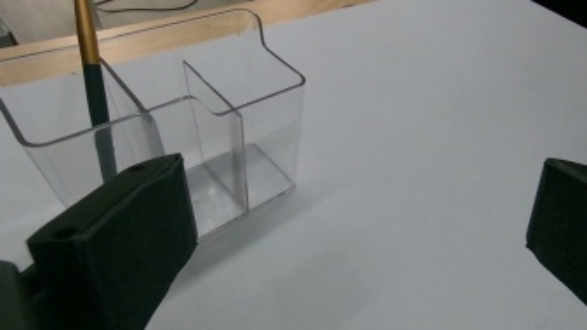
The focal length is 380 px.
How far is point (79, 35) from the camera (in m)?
0.164
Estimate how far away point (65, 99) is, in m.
0.180
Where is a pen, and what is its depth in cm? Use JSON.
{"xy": [101, 110], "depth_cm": 17.7}
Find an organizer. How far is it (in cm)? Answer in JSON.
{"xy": [221, 127], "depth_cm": 17.9}
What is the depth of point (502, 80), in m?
0.403
